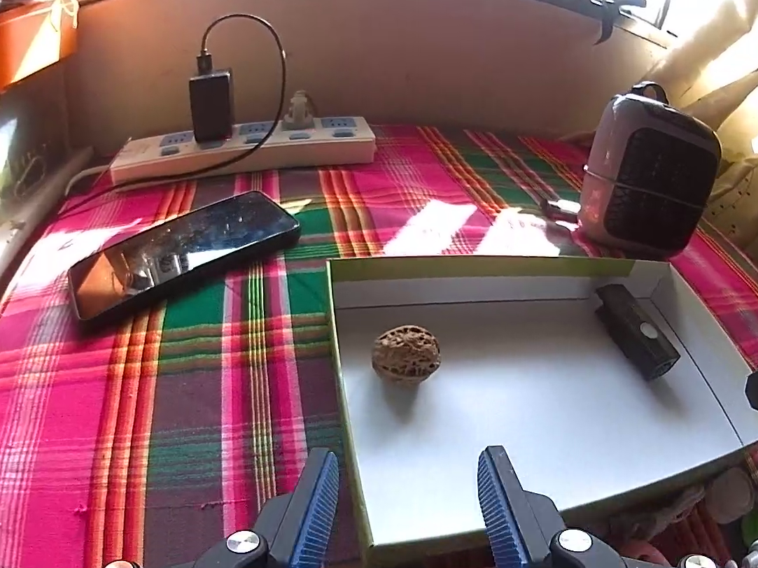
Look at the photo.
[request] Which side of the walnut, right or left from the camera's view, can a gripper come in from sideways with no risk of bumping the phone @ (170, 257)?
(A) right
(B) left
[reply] A
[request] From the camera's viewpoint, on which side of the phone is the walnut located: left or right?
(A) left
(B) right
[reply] B
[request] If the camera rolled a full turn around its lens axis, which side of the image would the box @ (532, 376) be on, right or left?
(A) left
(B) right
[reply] B
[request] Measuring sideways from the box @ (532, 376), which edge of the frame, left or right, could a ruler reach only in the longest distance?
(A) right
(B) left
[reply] B
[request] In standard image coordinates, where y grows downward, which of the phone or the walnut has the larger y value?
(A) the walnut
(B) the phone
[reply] A
